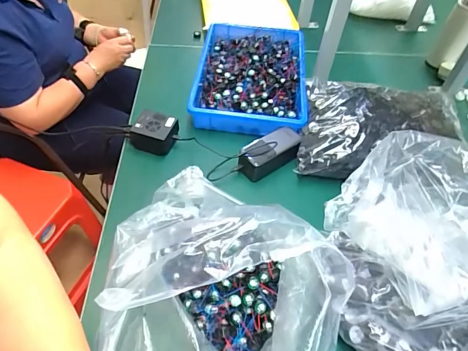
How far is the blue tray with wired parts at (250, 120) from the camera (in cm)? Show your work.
Edge pixels: (188, 99), (307, 98)
Actual span ≈ 28.1 cm
Span in the image = √((307 − 188)² + (99 − 98)²) = 119 px
Focal length ≈ 370 px
Depth = focal length × actual span ÷ span in the image = 370 × 28.1 ÷ 119 = 87.4 cm
